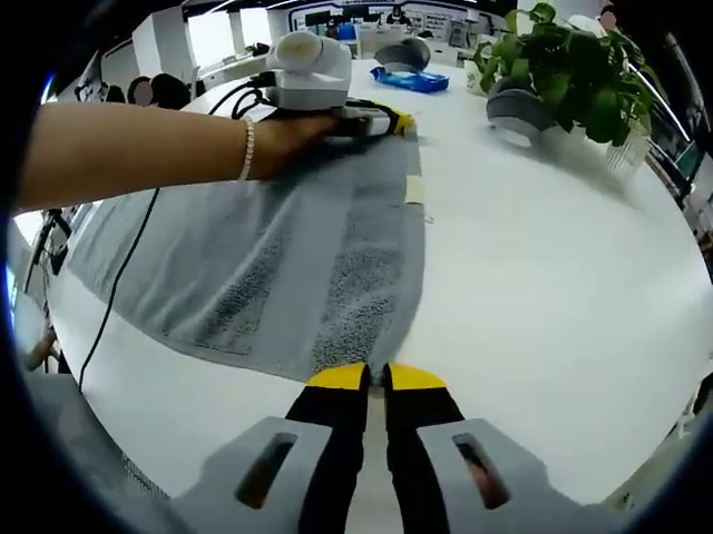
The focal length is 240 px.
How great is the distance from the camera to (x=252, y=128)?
15.1cm

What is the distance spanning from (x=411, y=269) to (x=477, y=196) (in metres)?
0.106

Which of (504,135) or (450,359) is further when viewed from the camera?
(504,135)

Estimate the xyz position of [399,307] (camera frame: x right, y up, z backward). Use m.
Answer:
(0.018, -0.028, -0.138)

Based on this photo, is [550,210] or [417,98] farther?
[417,98]

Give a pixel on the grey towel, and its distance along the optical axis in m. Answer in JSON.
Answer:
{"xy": [291, 261], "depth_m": 0.160}

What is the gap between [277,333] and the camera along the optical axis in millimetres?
132

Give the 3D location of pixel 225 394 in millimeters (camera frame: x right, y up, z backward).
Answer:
(-88, -82, -107)

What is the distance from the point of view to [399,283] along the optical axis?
0.485 ft

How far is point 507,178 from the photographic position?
21.6cm

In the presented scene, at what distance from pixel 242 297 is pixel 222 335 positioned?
3.0 centimetres

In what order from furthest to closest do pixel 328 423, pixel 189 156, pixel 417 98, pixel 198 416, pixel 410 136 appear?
pixel 417 98 → pixel 410 136 → pixel 189 156 → pixel 198 416 → pixel 328 423

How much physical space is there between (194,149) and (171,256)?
0.361ft

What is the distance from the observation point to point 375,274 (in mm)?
153

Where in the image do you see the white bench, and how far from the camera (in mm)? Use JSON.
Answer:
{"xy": [535, 278], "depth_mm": 148}

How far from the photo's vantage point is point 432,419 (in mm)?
63

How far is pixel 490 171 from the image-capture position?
221 millimetres

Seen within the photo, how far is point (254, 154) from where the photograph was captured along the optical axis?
158mm

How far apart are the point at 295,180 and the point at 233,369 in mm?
172
